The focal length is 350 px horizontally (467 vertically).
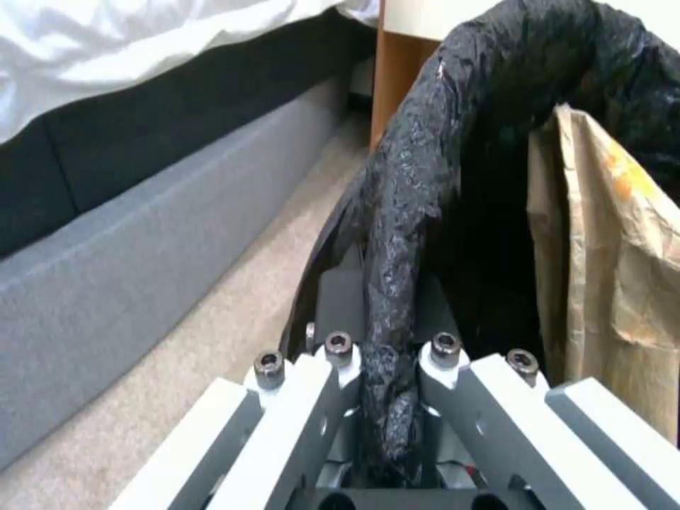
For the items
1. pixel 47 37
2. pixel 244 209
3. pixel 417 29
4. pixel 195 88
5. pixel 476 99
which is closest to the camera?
pixel 476 99

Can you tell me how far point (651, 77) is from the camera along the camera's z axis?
0.15 meters

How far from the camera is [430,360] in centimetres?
9.3

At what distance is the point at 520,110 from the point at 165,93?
1.553 ft

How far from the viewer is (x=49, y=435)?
44.6cm

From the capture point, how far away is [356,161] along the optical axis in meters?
1.01

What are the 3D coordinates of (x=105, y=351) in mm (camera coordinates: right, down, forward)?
(-329, 98, 478)

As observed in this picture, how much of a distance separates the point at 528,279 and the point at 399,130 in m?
0.15

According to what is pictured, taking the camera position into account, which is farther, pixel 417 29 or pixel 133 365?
pixel 417 29

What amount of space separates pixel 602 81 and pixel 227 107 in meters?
0.56

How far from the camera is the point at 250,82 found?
0.62 meters

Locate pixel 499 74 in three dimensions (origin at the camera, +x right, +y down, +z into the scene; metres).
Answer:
(0.061, -0.053, 0.133)

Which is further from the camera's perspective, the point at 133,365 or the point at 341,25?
the point at 341,25

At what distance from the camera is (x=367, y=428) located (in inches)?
3.49

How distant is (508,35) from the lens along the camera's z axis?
127 mm

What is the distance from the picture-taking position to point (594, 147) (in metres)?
0.15

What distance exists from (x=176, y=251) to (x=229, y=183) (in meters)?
0.14

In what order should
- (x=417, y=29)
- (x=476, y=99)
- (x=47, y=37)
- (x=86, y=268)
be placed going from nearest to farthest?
(x=476, y=99) → (x=47, y=37) → (x=86, y=268) → (x=417, y=29)

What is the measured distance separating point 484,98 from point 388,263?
0.07m

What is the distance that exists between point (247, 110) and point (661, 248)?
2.045 ft

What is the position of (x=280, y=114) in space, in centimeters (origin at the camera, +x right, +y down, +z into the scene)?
(-13.1, -22.9, 73.5)

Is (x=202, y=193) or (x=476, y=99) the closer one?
(x=476, y=99)

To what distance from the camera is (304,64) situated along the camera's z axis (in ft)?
2.49
